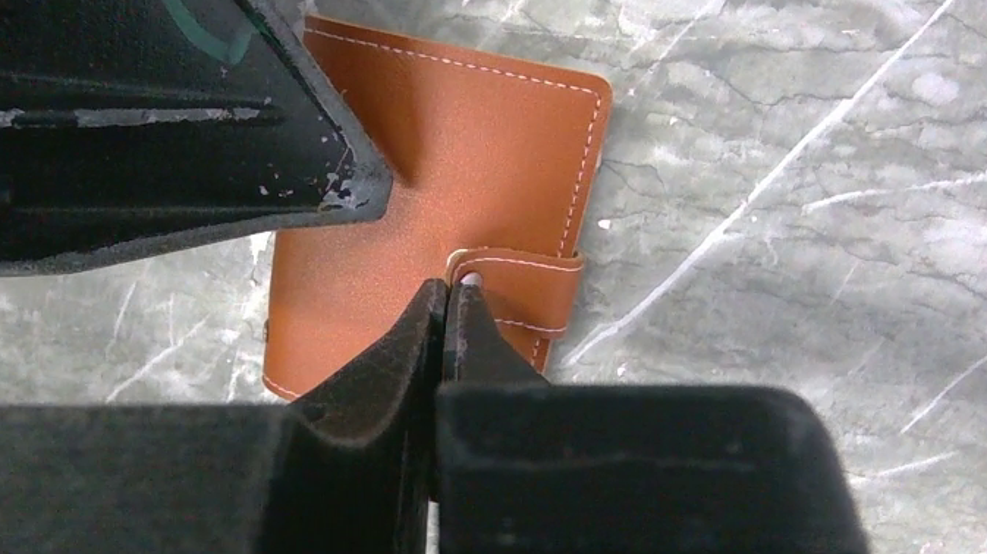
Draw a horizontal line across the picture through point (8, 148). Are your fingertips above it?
No.
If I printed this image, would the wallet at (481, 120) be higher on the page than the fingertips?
Yes.
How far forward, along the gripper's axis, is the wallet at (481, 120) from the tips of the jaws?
1.3 inches.
